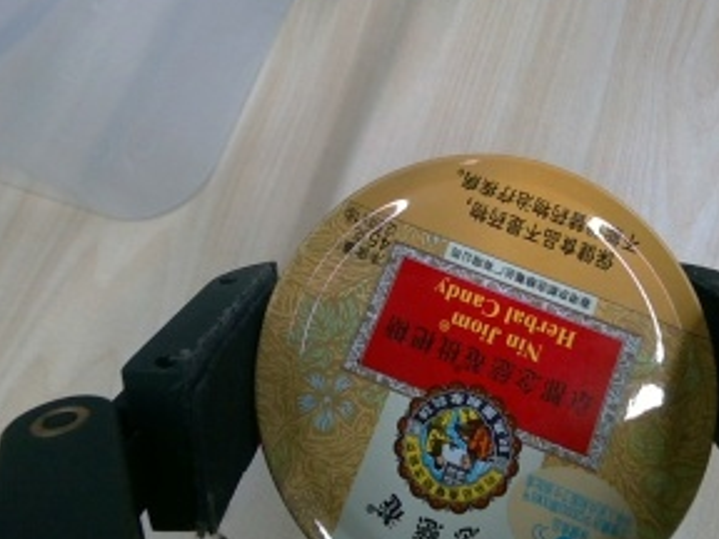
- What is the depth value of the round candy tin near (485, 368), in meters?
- 0.076 meters or so.
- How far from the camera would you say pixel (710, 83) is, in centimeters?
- About 18.2 centimeters from the camera.
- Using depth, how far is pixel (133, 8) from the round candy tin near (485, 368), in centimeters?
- Around 20.9 centimeters, point to point.
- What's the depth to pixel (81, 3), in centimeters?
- Roughly 22.1 centimeters from the viewpoint.
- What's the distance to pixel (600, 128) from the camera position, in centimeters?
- That's 18.3 centimeters.
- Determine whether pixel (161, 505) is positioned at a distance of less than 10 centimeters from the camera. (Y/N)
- Y
